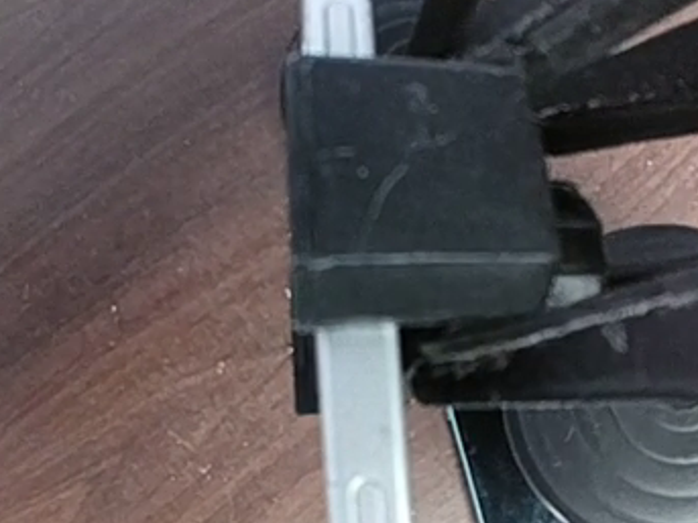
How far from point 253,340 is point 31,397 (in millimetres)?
96

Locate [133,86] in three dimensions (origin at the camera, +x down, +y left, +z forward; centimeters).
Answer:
(-7.7, 9.4, 28.4)

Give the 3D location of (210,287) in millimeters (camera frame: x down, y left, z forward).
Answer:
(10, 55, 269)

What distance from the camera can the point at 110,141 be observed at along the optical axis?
0.913 ft

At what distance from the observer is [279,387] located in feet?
0.86

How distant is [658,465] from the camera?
18.7cm

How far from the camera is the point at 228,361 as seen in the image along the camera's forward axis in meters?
0.26

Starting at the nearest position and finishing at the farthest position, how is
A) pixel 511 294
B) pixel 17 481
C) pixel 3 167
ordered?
pixel 511 294 → pixel 17 481 → pixel 3 167

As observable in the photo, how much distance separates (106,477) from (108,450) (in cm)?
1.1

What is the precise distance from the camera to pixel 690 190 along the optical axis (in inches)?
11.49

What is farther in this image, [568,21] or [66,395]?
[66,395]

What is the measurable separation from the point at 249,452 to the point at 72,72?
0.18m

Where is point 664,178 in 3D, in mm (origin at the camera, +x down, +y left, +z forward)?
(-41, -144, 292)

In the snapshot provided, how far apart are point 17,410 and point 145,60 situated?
0.16 m

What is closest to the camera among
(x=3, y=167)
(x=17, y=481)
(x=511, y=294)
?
(x=511, y=294)

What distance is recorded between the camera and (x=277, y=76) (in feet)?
0.95

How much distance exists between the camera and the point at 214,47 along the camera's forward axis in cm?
29.0

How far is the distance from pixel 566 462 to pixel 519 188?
0.525 feet

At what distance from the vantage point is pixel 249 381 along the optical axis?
0.26 metres

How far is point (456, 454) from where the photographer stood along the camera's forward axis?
10.30 inches

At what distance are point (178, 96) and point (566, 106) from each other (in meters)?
0.23
